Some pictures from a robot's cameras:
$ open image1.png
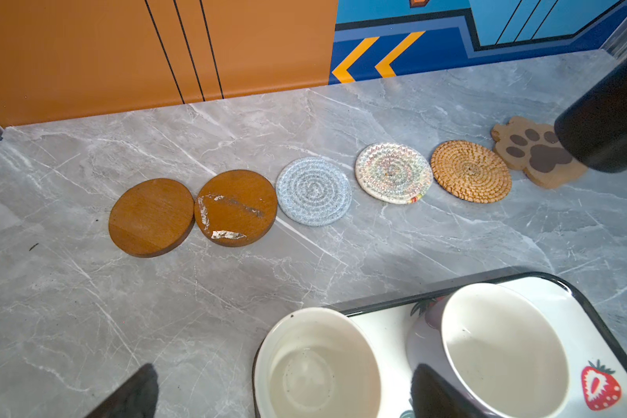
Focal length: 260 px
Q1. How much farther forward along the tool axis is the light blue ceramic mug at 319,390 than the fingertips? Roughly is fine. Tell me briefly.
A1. 10 cm more.

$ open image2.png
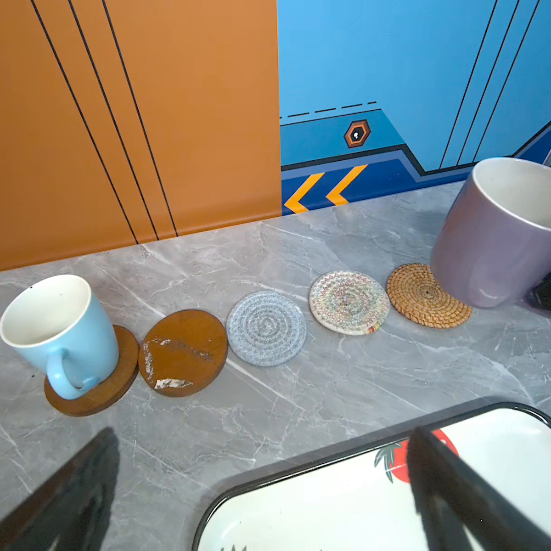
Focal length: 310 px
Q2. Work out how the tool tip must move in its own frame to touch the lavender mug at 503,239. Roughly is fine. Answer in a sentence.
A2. Move 16 cm right, 1 cm up and 13 cm forward.

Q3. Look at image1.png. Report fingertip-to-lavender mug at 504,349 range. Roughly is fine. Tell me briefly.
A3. My estimate: 24 cm.

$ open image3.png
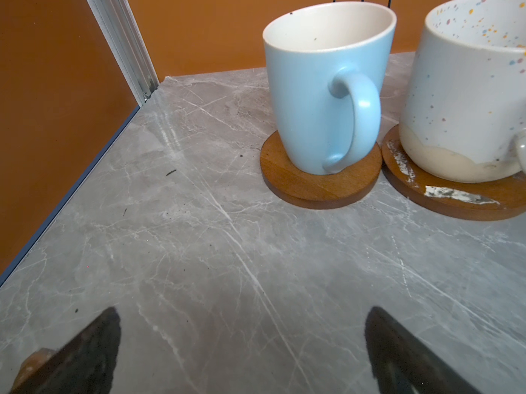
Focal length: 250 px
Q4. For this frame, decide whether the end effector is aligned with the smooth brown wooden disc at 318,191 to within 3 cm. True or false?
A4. false

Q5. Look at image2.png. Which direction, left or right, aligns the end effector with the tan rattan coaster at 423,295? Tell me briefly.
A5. Right, as far as I can tell.

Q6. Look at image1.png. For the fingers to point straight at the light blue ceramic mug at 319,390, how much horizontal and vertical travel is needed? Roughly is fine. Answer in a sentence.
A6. The offset is 3 cm right and 15 cm down.

